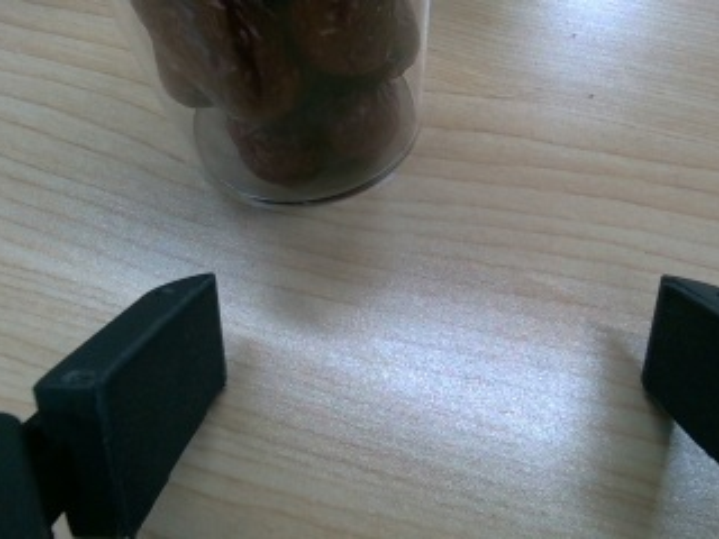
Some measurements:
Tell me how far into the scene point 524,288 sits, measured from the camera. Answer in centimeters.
10.8cm.

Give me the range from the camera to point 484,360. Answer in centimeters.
10.1cm.

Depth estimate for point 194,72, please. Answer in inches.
3.6in.

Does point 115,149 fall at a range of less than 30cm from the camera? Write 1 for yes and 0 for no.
1

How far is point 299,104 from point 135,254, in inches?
2.1in.

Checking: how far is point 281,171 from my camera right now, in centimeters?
11.2cm.

